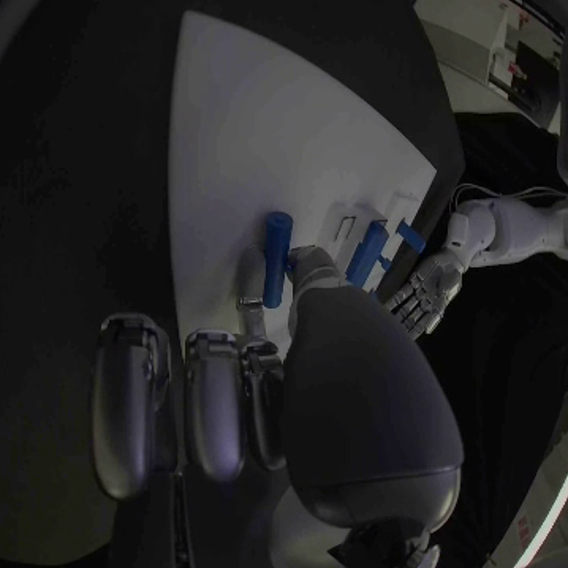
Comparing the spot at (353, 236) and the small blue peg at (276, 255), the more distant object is the spot at (353, 236).
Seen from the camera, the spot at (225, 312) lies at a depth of 13.9 cm.
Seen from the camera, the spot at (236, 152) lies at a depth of 8.8 cm.
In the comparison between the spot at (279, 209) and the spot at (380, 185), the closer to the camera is the spot at (279, 209).
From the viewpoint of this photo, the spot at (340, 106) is 11.2 cm away.
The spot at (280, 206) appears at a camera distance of 12.5 cm.
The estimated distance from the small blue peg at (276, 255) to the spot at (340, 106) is 8.4 cm.
